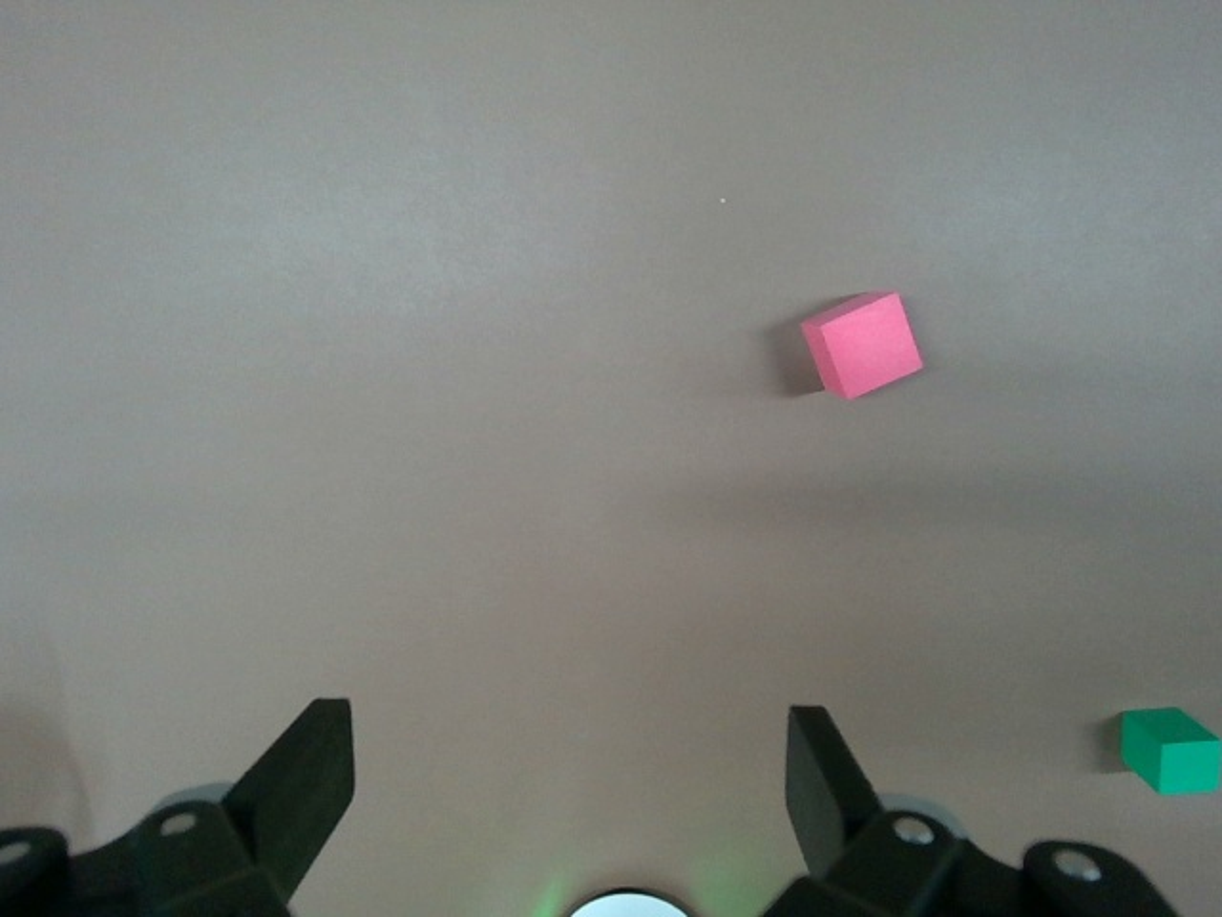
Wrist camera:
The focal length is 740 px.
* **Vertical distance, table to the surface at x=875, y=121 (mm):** 0
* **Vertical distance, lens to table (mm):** 601
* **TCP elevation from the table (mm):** 456
